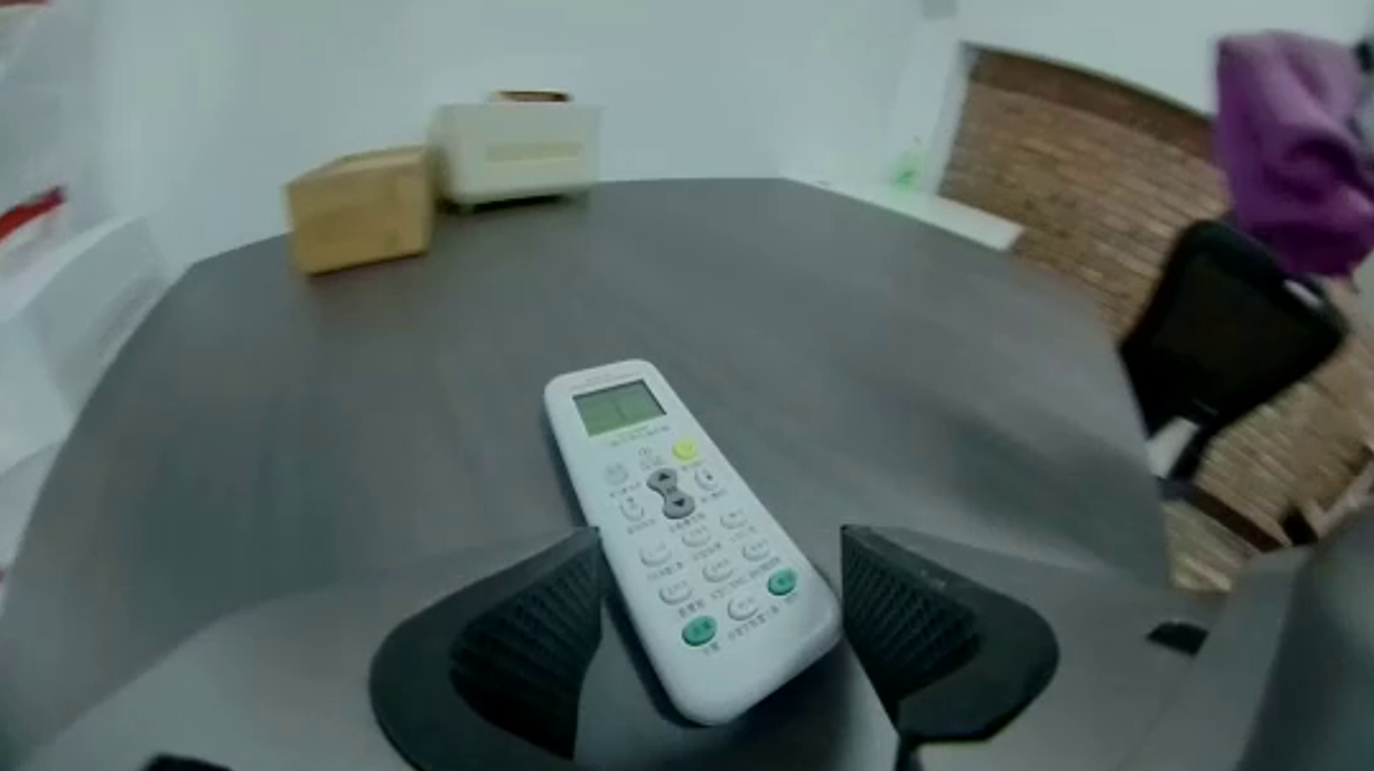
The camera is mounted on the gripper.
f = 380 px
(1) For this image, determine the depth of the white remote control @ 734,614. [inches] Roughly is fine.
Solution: That's 3 in.
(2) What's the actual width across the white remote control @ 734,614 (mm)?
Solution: About 40 mm across.
